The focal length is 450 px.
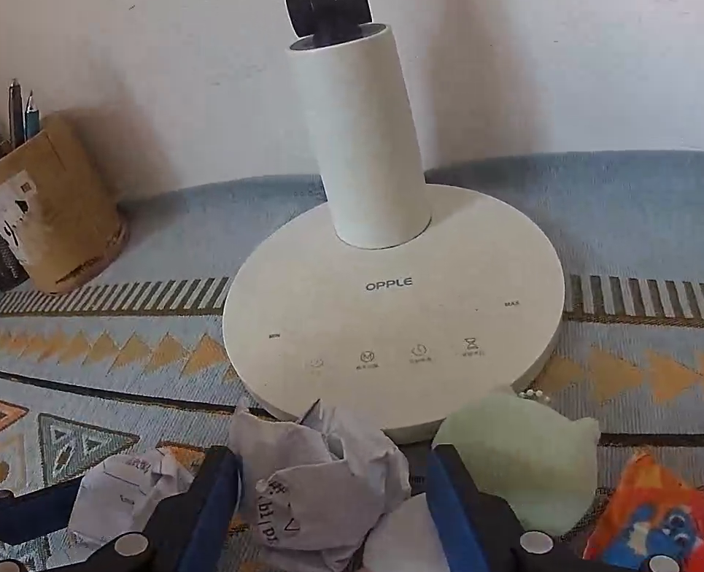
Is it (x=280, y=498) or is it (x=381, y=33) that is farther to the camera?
(x=381, y=33)

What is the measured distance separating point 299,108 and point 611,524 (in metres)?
0.267

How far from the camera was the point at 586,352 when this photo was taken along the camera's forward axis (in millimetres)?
169

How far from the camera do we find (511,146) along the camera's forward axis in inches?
9.88

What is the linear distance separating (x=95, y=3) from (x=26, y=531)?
31.5 centimetres

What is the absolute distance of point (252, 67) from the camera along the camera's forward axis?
25.2 cm

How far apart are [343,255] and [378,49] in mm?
101

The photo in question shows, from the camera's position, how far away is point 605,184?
232 mm

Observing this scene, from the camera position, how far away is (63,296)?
299 millimetres

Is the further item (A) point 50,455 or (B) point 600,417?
(A) point 50,455

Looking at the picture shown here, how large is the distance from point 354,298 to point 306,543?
0.113 metres

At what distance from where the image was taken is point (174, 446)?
0.581 feet

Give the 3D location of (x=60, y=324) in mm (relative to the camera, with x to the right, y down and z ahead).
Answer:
(-208, 22, 273)

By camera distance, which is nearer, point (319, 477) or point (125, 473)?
point (319, 477)

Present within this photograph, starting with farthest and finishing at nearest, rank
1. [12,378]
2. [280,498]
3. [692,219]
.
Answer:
[12,378]
[692,219]
[280,498]

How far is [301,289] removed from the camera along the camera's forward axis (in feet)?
0.688

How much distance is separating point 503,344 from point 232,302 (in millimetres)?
128

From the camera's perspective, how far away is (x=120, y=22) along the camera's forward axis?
23.7 cm

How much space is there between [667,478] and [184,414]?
0.642 feet

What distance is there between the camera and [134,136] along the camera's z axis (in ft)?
0.994

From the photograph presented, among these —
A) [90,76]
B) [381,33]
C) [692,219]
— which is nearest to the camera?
[381,33]

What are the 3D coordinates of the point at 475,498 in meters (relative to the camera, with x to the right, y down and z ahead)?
(0.028, 0.046, 0.089)

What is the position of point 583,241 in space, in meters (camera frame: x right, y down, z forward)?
(0.122, -0.026, 0.216)
